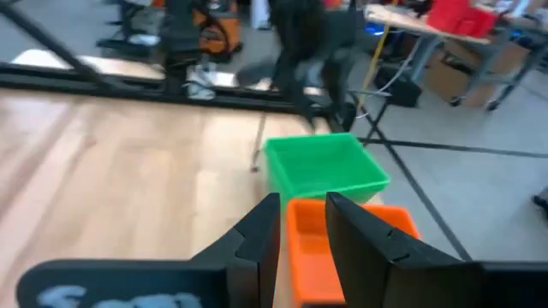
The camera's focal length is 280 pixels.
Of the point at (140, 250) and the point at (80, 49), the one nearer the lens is the point at (140, 250).
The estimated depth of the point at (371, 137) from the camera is 253 cm.
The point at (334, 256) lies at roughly 9 cm from the camera.
